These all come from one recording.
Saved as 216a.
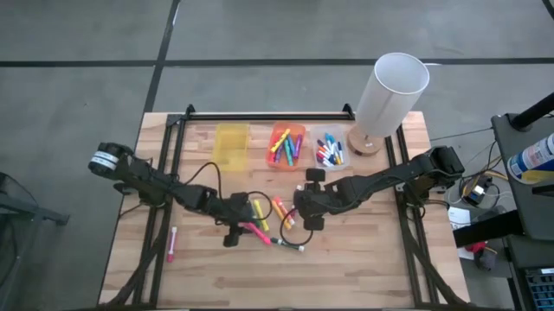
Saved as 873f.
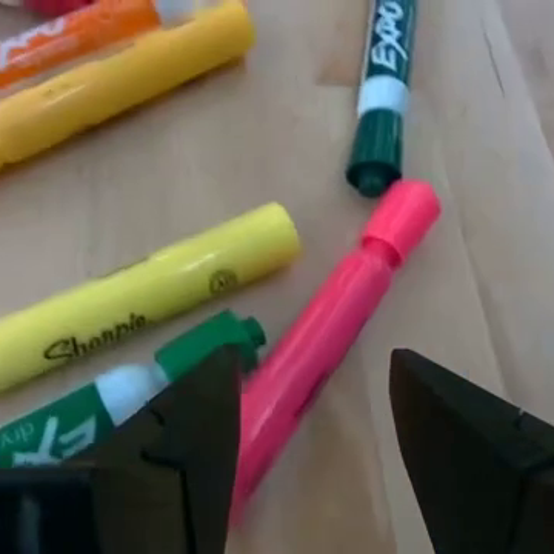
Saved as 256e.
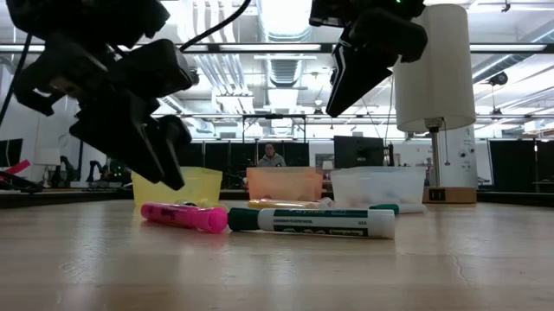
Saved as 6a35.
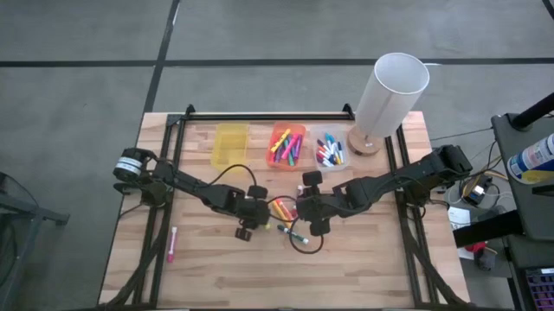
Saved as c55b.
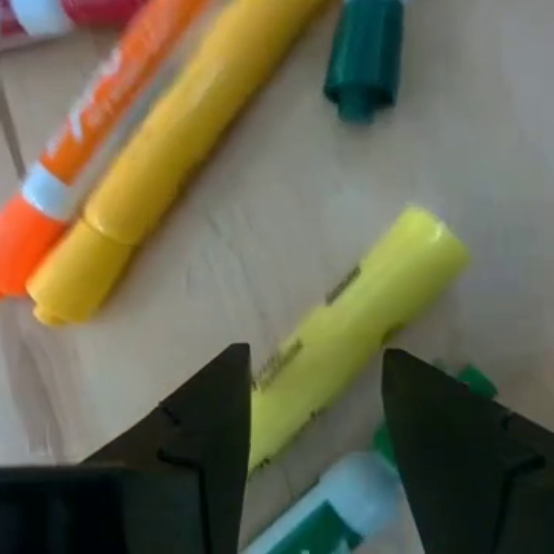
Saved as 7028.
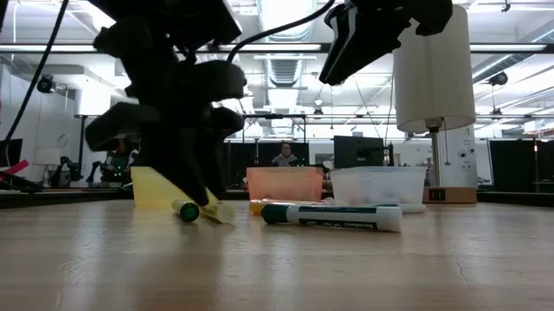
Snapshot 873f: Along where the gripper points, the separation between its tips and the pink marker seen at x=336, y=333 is 2.9 cm.
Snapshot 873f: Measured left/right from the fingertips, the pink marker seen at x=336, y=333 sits 0.6 cm right.
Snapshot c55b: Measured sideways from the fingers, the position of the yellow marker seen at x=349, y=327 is 0.7 cm right.
